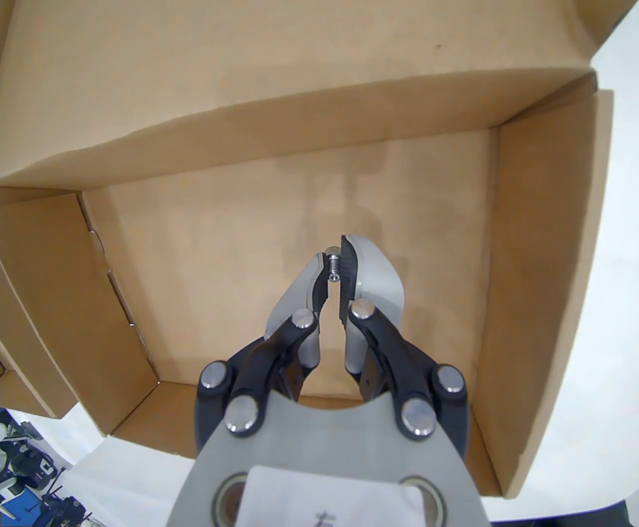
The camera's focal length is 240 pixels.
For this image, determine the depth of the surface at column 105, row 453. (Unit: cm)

34.7

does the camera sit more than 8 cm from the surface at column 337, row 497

No

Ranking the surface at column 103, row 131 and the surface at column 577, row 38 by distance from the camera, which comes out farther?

surface at column 103, row 131

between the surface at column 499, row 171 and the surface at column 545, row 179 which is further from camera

surface at column 499, row 171

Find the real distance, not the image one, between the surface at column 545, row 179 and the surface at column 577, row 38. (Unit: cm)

5.2

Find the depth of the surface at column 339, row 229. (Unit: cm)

15.5

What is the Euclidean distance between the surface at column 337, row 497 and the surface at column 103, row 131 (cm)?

14.7

